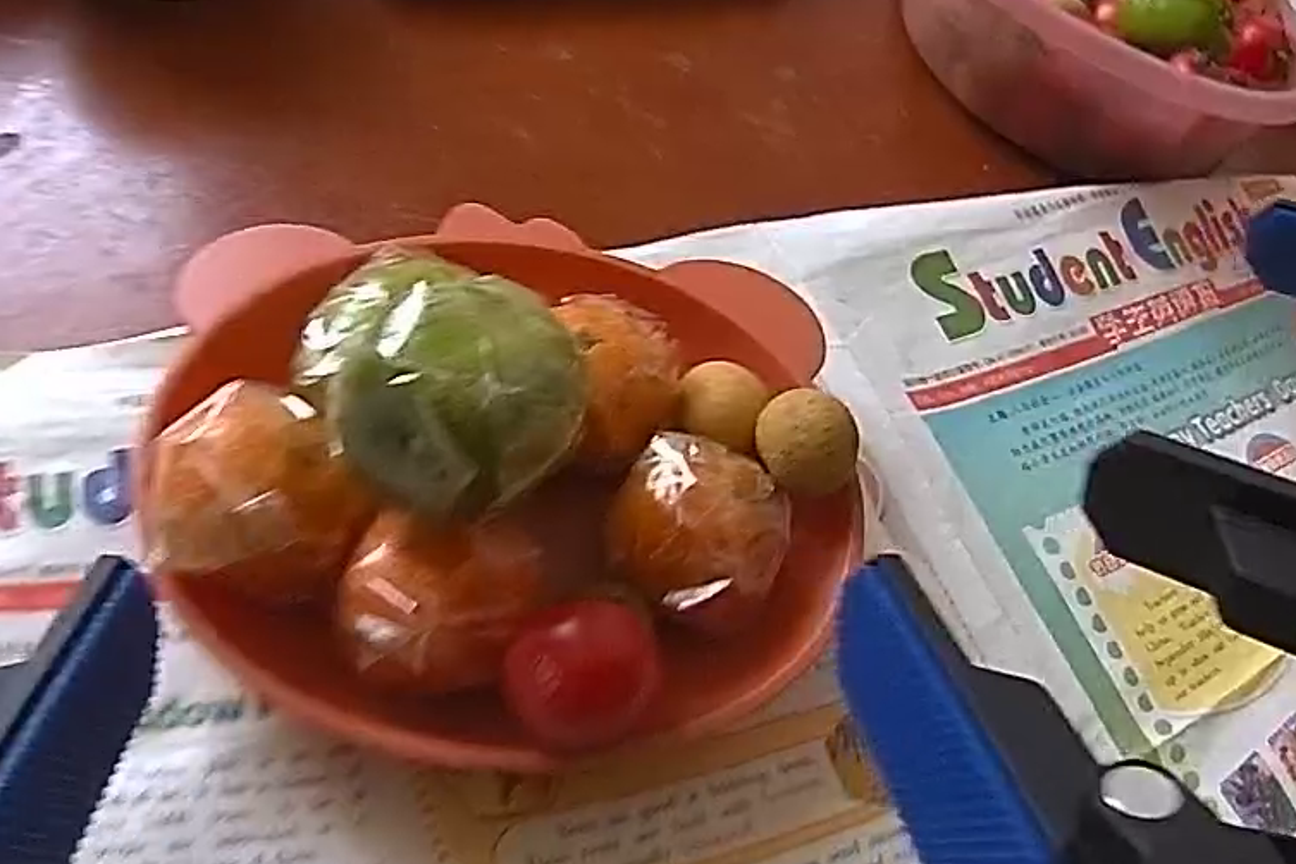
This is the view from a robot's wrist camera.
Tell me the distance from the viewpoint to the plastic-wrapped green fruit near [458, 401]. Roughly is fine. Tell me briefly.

From the lens, the plastic-wrapped green fruit near [458, 401] is about 18 cm away.

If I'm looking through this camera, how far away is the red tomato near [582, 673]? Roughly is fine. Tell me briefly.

From where the picture was taken, the red tomato near [582, 673] is about 17 cm away.

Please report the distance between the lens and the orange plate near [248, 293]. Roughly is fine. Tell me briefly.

The distance from the camera to the orange plate near [248, 293] is 25 cm.

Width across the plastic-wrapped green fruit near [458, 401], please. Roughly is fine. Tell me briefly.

The real width of the plastic-wrapped green fruit near [458, 401] is roughly 5 cm.

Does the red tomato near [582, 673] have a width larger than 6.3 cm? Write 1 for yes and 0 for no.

0

